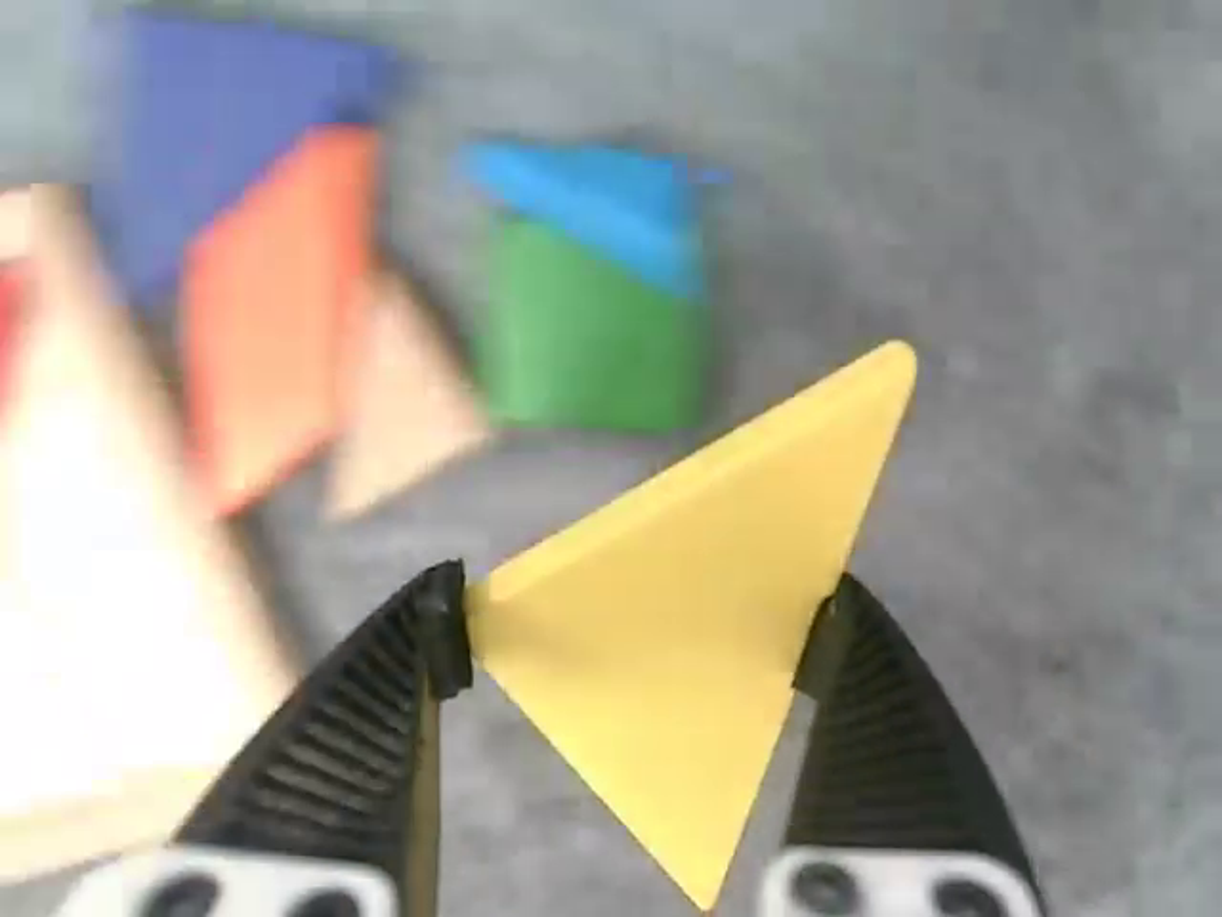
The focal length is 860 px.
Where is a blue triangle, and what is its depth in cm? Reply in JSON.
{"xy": [625, 201], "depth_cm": 14.0}
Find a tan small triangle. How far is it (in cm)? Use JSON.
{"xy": [413, 409], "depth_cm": 14.9}
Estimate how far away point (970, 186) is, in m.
0.144
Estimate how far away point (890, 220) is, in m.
0.146
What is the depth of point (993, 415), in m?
0.155
